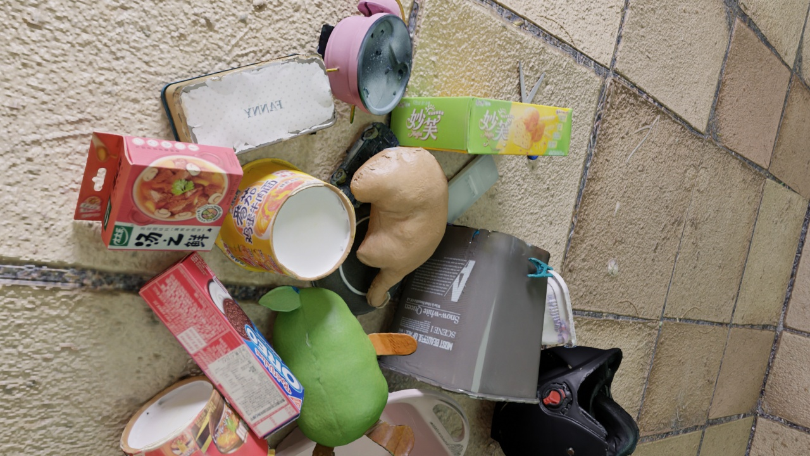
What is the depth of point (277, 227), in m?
0.60
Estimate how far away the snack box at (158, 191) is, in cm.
55.9
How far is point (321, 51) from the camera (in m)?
0.69
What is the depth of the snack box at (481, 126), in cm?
80.0
